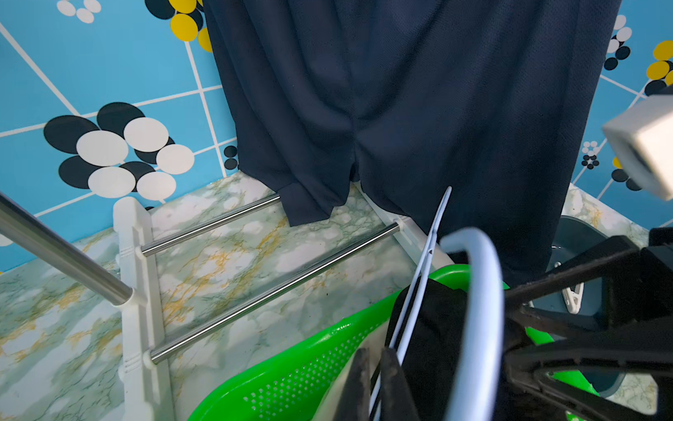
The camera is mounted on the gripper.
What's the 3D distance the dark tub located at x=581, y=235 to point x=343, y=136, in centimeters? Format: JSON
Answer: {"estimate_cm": 42}
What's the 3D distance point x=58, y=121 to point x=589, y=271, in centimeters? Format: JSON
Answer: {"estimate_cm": 60}
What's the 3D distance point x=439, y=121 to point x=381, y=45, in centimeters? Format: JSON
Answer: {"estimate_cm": 9}
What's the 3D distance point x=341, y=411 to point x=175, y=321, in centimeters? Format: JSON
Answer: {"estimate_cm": 43}
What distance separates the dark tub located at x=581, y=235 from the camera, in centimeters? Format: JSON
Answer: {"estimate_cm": 42}
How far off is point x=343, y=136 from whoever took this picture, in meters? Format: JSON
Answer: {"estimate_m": 0.38}
